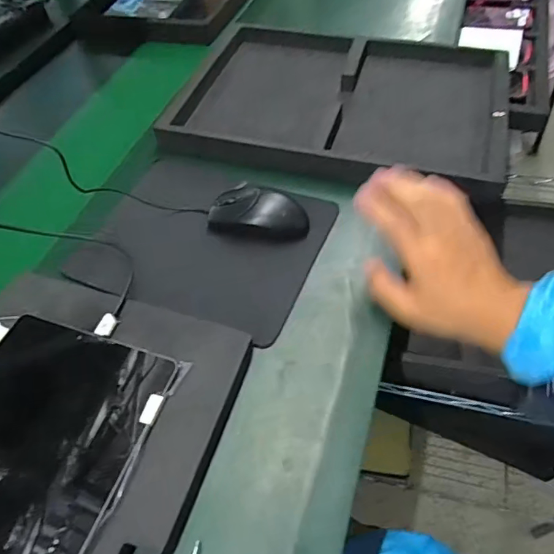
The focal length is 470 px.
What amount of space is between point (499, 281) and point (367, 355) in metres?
0.131

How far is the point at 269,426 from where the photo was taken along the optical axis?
40.4 centimetres

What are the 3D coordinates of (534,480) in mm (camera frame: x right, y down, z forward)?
(480, 379, 876)

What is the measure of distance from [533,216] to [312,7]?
2.254 feet

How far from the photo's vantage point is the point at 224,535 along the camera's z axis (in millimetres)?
351

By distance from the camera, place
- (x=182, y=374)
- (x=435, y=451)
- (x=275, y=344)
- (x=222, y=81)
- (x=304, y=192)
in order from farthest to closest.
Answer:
(x=435, y=451) → (x=222, y=81) → (x=304, y=192) → (x=275, y=344) → (x=182, y=374)

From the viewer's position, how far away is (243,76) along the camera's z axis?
736 mm

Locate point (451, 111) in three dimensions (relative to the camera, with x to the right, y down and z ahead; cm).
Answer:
(23.1, -21.9, 62.2)

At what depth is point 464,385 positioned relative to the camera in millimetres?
561

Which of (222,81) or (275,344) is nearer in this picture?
(275,344)

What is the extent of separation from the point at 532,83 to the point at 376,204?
0.500 m

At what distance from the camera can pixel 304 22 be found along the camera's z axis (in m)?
1.038

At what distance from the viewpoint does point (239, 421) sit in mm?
407

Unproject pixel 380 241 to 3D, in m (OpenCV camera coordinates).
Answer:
(0.094, -0.032, 0.426)

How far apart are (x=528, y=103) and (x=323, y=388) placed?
22.80 inches

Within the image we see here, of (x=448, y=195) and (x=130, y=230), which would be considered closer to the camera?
(x=448, y=195)

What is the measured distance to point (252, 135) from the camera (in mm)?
607

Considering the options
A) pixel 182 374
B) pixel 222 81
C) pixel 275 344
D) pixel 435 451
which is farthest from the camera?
pixel 435 451

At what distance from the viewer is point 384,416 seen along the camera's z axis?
891mm

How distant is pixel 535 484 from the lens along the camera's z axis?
875mm

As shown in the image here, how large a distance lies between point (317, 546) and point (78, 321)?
281 mm

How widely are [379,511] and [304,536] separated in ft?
2.539

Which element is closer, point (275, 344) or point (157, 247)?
point (275, 344)
